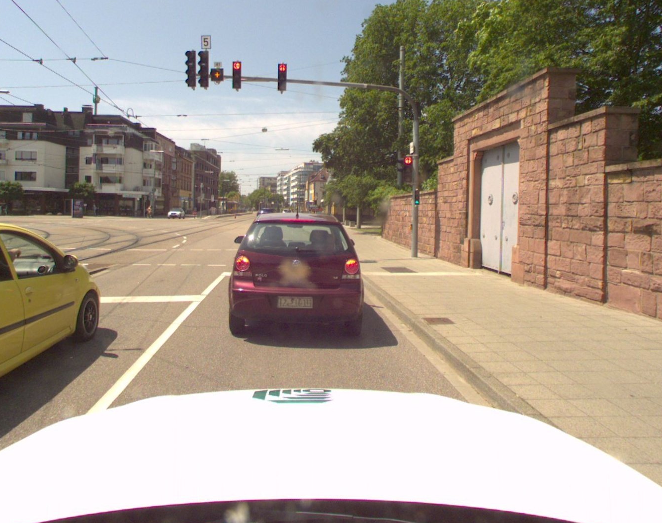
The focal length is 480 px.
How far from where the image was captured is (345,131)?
2541 centimetres

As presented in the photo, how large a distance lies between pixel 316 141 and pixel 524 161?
1991 centimetres

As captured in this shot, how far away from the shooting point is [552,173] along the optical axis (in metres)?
8.63

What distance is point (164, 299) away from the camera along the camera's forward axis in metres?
7.83

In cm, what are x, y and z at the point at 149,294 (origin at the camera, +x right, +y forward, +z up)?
(-321, 828, -56)

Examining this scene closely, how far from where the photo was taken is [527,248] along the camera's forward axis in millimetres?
9470

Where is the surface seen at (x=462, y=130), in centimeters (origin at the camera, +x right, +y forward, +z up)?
(338, 1277, 343)

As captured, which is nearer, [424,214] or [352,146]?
[424,214]

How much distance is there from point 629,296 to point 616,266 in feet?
1.47

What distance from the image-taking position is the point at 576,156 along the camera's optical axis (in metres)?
7.89

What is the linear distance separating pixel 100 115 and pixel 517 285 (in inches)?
2948

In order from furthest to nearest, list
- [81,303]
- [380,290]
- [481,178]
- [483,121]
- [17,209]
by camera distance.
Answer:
[17,209], [481,178], [483,121], [380,290], [81,303]

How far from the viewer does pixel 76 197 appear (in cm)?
6216

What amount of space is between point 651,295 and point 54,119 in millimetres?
77805

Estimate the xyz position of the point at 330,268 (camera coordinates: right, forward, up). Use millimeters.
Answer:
(-33, 5557, -65)

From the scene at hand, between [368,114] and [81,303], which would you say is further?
[368,114]

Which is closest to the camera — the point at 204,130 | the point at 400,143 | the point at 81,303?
the point at 81,303

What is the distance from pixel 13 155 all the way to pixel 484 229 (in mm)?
68502

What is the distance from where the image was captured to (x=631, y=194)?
22.4 ft

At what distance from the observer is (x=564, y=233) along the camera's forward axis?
27.4 ft

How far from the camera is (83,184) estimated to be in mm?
62817

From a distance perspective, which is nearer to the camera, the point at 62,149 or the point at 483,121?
the point at 483,121

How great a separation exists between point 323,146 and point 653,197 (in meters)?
22.8
